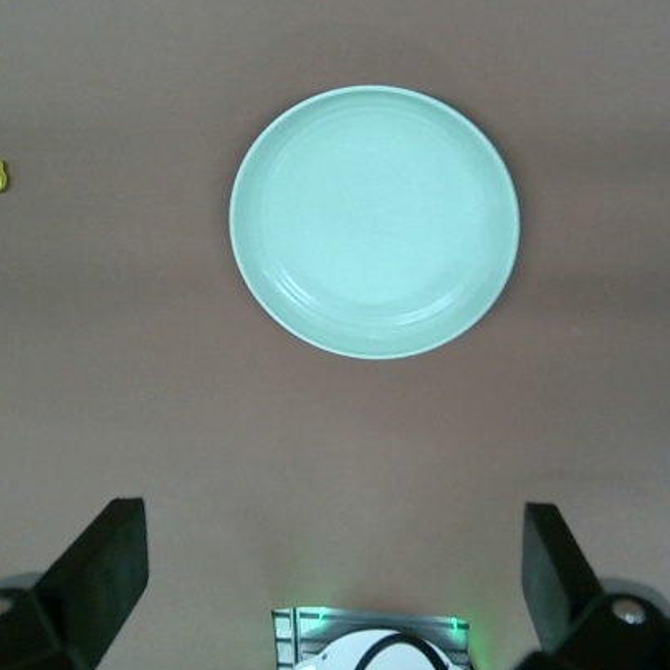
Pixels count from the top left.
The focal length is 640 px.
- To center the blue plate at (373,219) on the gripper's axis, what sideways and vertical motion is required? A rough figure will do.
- right: 1 centimetre and up: 7 centimetres
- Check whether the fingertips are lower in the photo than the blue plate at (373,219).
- yes
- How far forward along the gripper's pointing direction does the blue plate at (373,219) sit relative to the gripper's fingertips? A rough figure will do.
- 30 centimetres
